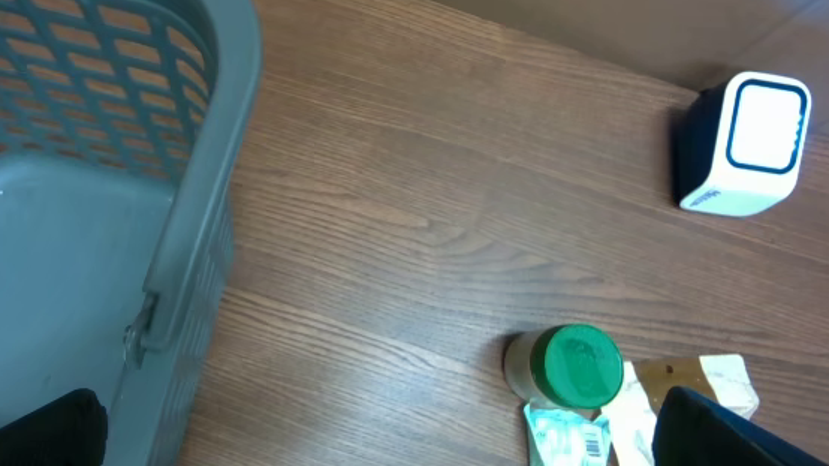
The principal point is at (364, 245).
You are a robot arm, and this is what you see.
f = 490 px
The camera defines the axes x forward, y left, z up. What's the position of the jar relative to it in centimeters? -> [37.6, -15.5, -8.8]
